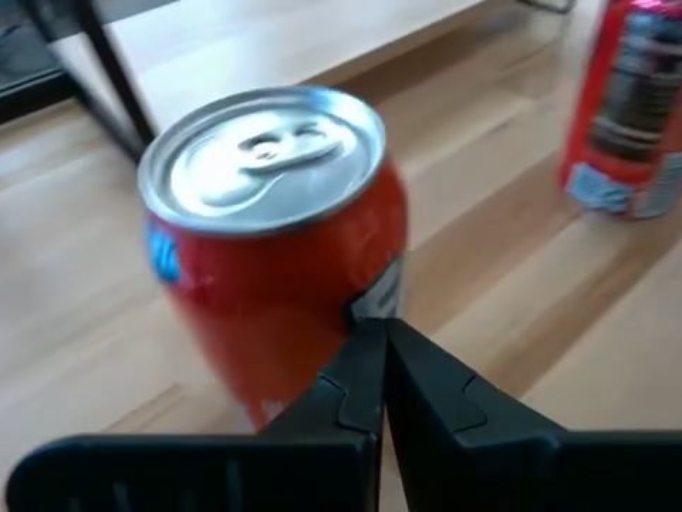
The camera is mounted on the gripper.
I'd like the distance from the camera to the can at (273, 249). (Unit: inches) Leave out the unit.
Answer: 3.7
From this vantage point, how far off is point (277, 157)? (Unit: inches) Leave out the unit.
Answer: 4.0
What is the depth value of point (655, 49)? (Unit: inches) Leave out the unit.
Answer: 7.0
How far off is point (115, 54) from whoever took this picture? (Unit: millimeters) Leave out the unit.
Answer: 206
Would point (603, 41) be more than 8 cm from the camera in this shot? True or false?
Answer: True
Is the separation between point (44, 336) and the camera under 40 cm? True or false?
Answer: True
